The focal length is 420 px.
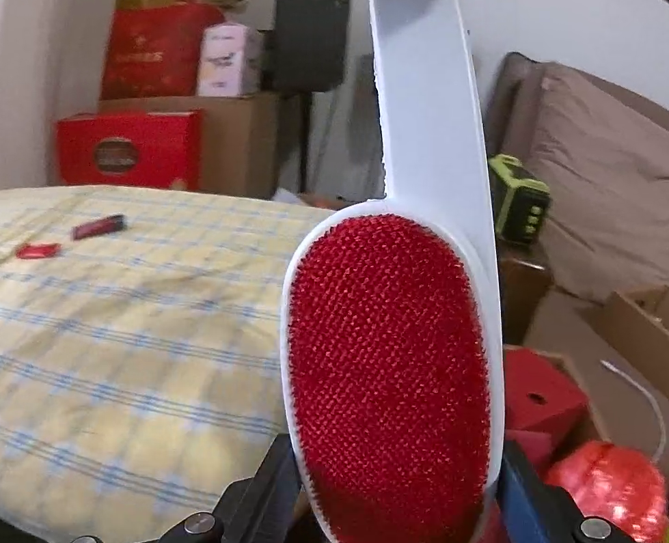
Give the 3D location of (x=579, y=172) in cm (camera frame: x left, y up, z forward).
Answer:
(-50.3, 22.7, 76.4)

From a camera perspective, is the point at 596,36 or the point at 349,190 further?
the point at 349,190

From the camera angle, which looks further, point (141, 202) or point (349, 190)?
point (349, 190)

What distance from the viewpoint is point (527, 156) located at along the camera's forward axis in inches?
34.16

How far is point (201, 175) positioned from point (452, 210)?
836 millimetres

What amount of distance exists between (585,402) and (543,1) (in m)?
1.01

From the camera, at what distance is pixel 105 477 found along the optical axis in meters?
0.15

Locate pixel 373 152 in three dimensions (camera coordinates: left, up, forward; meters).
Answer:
(-0.102, 0.340, 1.167)

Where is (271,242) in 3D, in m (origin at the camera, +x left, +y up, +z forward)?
(0.058, 0.027, 0.382)

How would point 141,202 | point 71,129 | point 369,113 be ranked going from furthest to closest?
point 369,113
point 71,129
point 141,202

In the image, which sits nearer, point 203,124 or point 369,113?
point 203,124

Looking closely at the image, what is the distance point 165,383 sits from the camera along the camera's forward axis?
20.7 cm

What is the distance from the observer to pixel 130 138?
2.389ft

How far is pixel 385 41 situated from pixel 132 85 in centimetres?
88.8

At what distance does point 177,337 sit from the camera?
24.4cm

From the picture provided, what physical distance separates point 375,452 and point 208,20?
0.92 meters

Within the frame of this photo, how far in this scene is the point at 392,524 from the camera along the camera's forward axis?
9.4 cm

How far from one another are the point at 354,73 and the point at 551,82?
53.2cm

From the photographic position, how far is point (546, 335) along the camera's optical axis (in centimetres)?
63.1

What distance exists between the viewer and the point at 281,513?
0.09 meters

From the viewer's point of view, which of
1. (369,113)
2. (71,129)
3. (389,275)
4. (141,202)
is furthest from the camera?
(369,113)

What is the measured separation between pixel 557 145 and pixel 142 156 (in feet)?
2.77

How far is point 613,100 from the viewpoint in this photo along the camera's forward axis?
2.507ft
